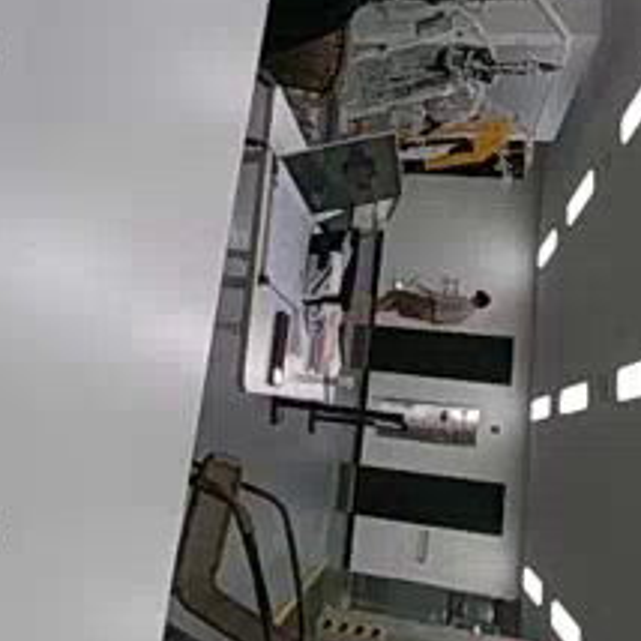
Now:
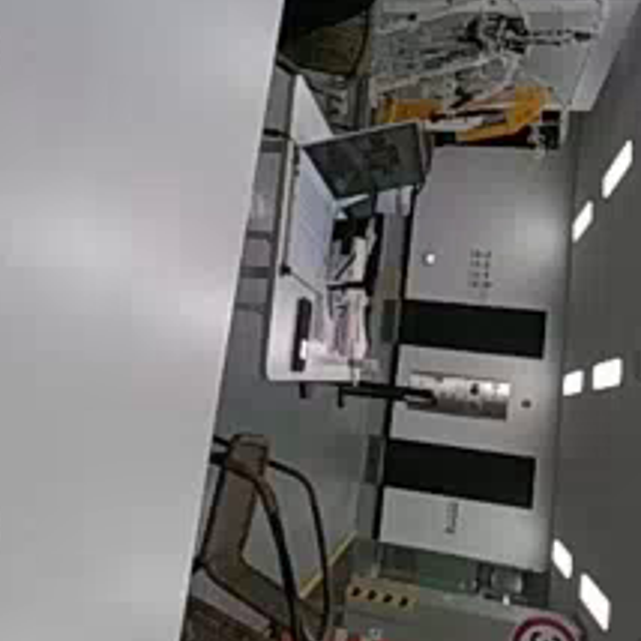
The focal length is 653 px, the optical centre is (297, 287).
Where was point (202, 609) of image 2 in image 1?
[176, 636]
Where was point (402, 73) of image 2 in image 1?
[372, 100]
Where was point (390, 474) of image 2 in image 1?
[361, 502]
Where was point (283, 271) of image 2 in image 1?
[261, 281]
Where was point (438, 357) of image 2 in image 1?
[408, 384]
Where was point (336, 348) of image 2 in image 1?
[312, 365]
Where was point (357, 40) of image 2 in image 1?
[333, 58]
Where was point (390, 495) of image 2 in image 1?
[361, 523]
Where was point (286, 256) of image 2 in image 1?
[264, 267]
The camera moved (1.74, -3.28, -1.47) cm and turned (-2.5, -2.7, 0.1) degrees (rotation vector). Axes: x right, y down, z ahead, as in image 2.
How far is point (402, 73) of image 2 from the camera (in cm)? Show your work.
In image 1: (372, 100)
Lens distortion: small
With the camera's turn undone = (372, 100) rotated by (2.5, 2.7, -0.1) degrees = (404, 67)
Shift in y = 67 - 73 = -6 px, too small to triangulate
Depth ≈ 537.5 cm
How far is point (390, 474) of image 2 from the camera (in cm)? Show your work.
In image 1: (361, 502)
Lens distortion: small
With the camera's turn undone = (361, 502) rotated by (2.5, 2.7, -0.1) degrees = (392, 472)
Shift in x = 392 - 390 = 2 px, too small to triangulate
Depth ≈ 957.5 cm
